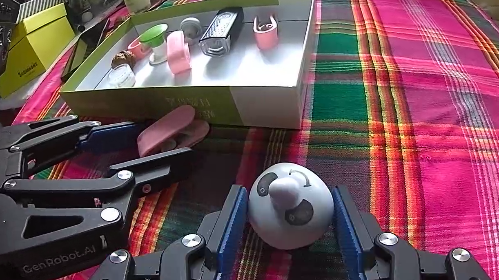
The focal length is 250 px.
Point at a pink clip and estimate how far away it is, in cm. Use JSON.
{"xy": [178, 47], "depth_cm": 19.9}
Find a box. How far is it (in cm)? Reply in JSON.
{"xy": [250, 86], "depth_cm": 13.5}
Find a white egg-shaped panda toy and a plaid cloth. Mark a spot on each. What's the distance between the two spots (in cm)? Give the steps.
White egg-shaped panda toy: pixel (289, 204), depth ≈ 10.3 cm
Plaid cloth: pixel (427, 114), depth ≈ 15.3 cm
Offset across the image ≈ 10.4 cm
Depth offset = 15.3 - 10.3 = 5.0 cm
Straight-line distance = √(offset across the image² + depth offset²) = √(10.4² + 5.0²) = 11.5 cm
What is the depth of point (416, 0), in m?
0.277
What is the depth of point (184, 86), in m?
0.143
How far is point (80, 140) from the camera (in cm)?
11.7
